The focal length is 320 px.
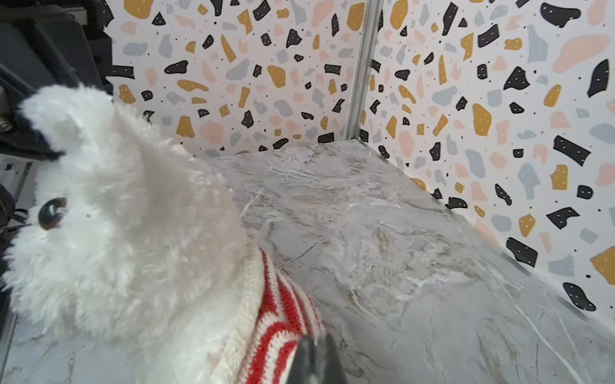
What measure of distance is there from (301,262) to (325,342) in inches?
17.09

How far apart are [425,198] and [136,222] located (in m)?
0.666

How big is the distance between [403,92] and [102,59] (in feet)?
2.312

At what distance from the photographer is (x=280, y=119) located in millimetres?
861

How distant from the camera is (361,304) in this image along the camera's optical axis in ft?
1.536

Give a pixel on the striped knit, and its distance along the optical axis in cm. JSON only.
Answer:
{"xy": [281, 320], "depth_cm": 16.5}

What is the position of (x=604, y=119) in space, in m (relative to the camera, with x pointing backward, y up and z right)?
(-0.457, 0.101, 0.436)

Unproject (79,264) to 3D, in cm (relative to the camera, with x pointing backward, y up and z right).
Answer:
(-14.5, -2.8, -9.8)

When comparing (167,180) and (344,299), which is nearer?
(167,180)

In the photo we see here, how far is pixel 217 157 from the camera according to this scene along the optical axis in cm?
75.8

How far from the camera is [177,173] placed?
0.149 meters

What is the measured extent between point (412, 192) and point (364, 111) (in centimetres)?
30.8

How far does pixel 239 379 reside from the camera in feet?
0.484

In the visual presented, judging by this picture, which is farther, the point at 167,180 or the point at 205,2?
the point at 205,2

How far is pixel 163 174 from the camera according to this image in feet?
0.467

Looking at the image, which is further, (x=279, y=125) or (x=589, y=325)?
(x=279, y=125)

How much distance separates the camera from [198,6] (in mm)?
656

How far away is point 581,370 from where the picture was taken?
0.423 m
